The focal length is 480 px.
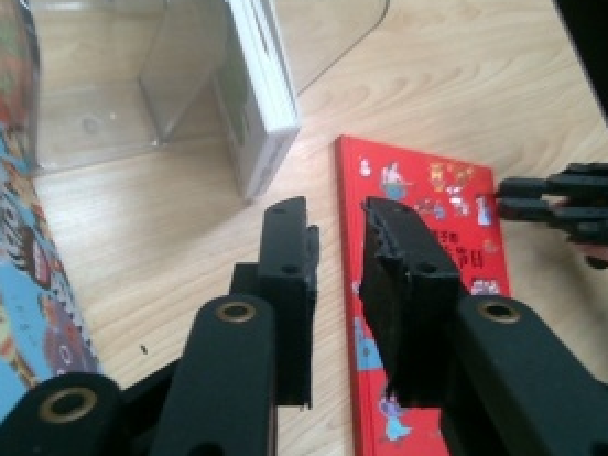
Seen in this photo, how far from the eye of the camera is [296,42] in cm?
28.8

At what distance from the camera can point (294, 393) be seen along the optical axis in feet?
0.281

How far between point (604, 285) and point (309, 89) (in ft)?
1.300

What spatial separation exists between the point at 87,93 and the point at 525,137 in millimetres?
439

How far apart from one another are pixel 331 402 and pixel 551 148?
1.303ft

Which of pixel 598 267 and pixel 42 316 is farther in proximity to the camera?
pixel 598 267

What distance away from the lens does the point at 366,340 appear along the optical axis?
0.338 metres

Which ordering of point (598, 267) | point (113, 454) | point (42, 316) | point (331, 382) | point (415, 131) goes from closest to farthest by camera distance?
1. point (113, 454)
2. point (42, 316)
3. point (331, 382)
4. point (415, 131)
5. point (598, 267)

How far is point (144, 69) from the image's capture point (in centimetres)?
29.7

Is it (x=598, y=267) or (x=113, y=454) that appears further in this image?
(x=598, y=267)

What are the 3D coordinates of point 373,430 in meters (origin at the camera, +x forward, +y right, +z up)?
(0.324, 0.047, -0.137)

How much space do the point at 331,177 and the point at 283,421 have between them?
18.0cm

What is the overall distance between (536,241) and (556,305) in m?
0.065

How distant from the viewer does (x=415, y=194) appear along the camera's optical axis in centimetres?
39.8

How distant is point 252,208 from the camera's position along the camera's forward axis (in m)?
0.329

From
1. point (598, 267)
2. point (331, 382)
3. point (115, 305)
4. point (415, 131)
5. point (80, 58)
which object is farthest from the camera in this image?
point (598, 267)

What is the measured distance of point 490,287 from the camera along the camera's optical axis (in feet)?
1.372

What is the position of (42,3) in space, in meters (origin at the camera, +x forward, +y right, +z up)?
(0.288, -0.161, 0.138)

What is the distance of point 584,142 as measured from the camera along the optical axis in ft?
1.915

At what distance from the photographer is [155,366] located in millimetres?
272

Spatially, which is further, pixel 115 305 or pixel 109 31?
pixel 109 31

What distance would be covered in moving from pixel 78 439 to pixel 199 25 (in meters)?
0.213

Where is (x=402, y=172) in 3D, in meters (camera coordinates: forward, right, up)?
(0.396, 0.080, 0.045)
